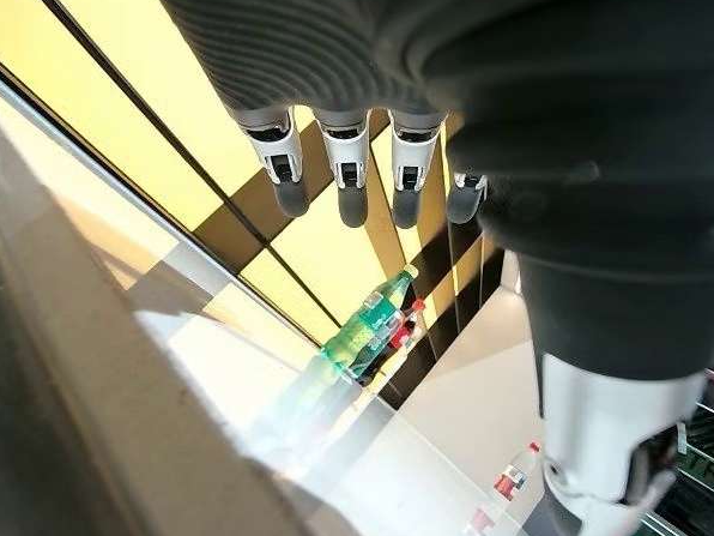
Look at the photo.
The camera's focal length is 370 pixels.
Along the viewing direction, how far away is the spot at column 273, row 41? around 7.3 centimetres
distance camera the spot at column 59, row 525 around 7.7 centimetres
How big is the depth gap between the spot at column 611, row 444 and the spot at column 593, row 126? around 4.7 centimetres
Which of these is closer to the viewer: the spot at column 604, row 327 or the spot at column 601, row 517? the spot at column 604, row 327
How far is the spot at column 593, row 126 from the spot at column 601, row 517? around 15.8 centimetres
How far back from the lens is the spot at column 627, row 253? around 6.0 centimetres
Distance, the spot at column 59, row 525 to the spot at column 273, row 41? around 10.7 centimetres
